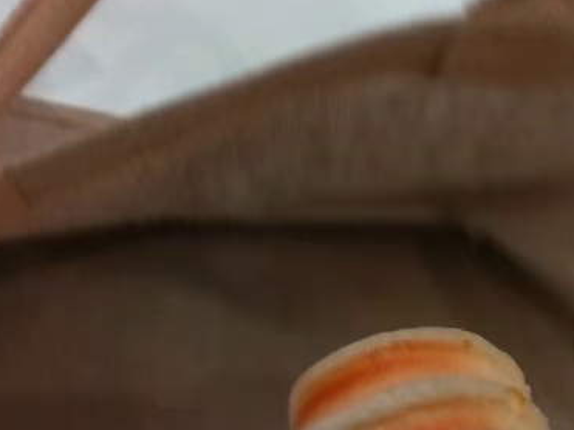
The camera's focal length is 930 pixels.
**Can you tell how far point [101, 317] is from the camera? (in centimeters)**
Around 38.3 centimeters.

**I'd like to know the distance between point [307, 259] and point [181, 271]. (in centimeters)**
Around 6.0 centimeters.

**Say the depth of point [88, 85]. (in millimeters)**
Around 497 millimeters.

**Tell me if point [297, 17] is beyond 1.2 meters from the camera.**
No.

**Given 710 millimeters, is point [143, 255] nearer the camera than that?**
Yes.

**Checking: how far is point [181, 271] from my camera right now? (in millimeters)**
Around 410 millimeters.

